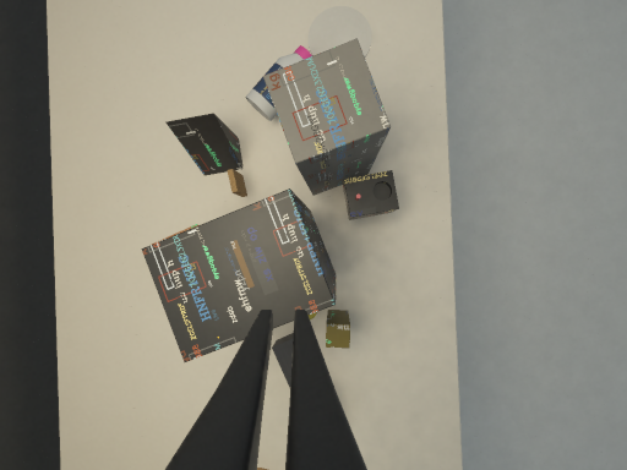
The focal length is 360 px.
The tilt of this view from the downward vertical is 4°.
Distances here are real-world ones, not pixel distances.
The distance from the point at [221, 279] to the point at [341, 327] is 207 millimetres.
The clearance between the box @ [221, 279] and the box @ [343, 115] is 23 millimetres.
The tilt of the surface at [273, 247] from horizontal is 0°.
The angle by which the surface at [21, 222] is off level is 90°.
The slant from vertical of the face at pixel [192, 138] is 23°.
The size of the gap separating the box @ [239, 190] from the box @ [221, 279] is 59 millimetres.
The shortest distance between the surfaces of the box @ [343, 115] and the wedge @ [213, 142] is 86 millimetres.
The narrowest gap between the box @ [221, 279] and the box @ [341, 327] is 45 millimetres.
